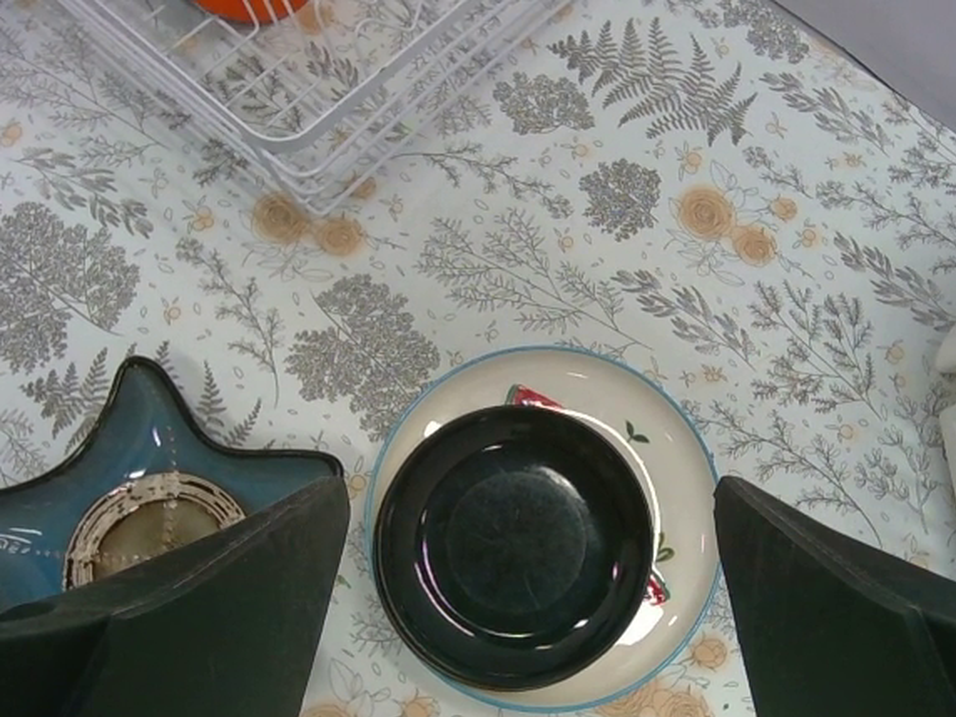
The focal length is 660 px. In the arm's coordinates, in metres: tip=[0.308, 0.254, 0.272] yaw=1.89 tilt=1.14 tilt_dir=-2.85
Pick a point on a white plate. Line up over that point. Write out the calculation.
White plate: pixel (599, 391)
Spot straight below the gripper: (510, 548)
Offset right in the image ~ 0.052 m
Offset up in the image ~ 0.093 m
Image right, in the arm's axes = (cos(yaw), sin(yaw)) = (cos(1.89), sin(1.89)) = (-0.314, 0.949)
Image up, in the arm's axes = (-sin(yaw), cos(yaw)) = (-0.949, -0.314)
Move = offset right * image right + offset up * image up = 0.052 * (-0.314, 0.949) + 0.093 * (-0.949, -0.314) = (-0.105, 0.020) m
New position = tip + move = (0.308, 0.254) + (-0.105, 0.020) = (0.203, 0.274) m
Distance to move = sqrt((-0.105)**2 + 0.020**2) = 0.107 m
Lined up to begin with (within 0.02 m)? 0.107 >= 0.02, so no
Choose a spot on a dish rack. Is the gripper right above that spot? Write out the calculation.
Dish rack: pixel (313, 96)
Spot straight below the gripper: (510, 548)
Offset right in the image ~ -0.143 m
Offset up in the image ~ 0.310 m
Image right, in the arm's axes = (cos(yaw), sin(yaw)) = (cos(1.89), sin(1.89)) = (-0.314, 0.949)
Image up, in the arm's axes = (-sin(yaw), cos(yaw)) = (-0.949, -0.314)
Move = offset right * image right + offset up * image up = -0.143 * (-0.314, 0.949) + 0.310 * (-0.949, -0.314) = (-0.249, -0.233) m
New position = tip + move = (0.308, 0.254) + (-0.249, -0.233) = (0.059, 0.021) m
Distance to move = sqrt((-0.249)**2 + (-0.233)**2) = 0.341 m
Lined up (within 0.02 m)? 0.341 >= 0.02, so no
